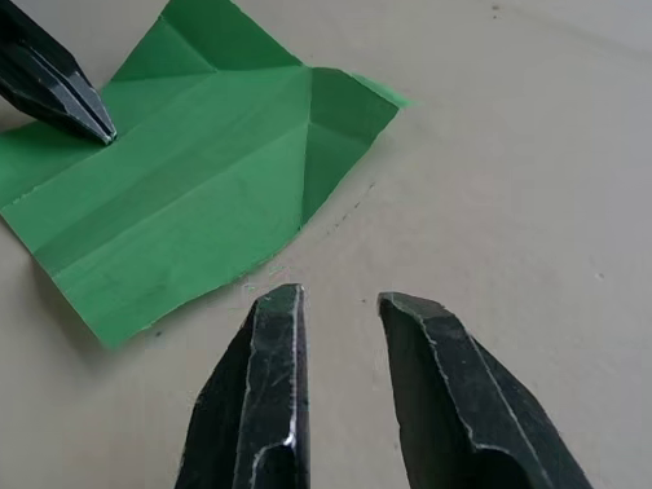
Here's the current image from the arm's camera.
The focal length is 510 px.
**Taking 7 cm as the threshold, is pixel (559, 395) beyond it from the camera?**
Yes

**How far away does pixel (159, 161) sit from the point where this was shot?**
21.6 cm

**Depth reading at pixel (115, 439)?**
14.1 cm

**I want to know how far pixel (432, 166) is from the camera.**
20.5 cm

**What is the depth value of pixel (232, 232)?**
18.8 cm

**Depth estimate for pixel (386, 188), please.**
19.9 cm

**How far is pixel (399, 353) from where the picture was taken?**
8.4 cm

